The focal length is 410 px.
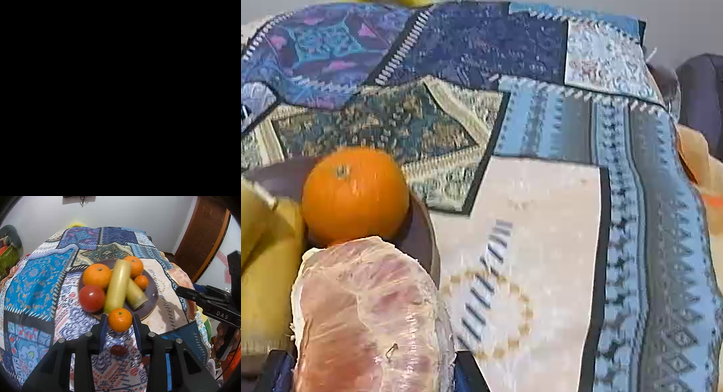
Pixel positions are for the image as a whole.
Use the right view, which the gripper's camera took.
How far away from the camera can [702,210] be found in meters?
0.286

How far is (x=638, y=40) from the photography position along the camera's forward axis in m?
0.513

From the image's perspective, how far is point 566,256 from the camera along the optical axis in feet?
0.817

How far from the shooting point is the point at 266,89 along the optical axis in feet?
1.277

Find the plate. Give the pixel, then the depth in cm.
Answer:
(421, 228), 23.6 cm

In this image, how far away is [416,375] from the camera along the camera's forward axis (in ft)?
0.303

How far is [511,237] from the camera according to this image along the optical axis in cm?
25.4

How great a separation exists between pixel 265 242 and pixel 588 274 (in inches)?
7.28

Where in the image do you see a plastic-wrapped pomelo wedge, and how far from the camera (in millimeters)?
(366, 388), 89 millimeters

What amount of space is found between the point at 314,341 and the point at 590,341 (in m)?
0.156

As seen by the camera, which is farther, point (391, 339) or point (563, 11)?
point (563, 11)

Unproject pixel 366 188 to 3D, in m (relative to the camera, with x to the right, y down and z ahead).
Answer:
(-0.061, -0.004, 0.214)

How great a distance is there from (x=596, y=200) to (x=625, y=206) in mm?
21

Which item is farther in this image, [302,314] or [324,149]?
[324,149]

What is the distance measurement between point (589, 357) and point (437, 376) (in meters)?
0.133

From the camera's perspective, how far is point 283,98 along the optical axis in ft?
1.330

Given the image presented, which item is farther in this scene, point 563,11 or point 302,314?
point 563,11

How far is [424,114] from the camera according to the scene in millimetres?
381

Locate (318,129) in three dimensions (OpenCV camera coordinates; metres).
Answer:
(-0.152, -0.067, 0.371)
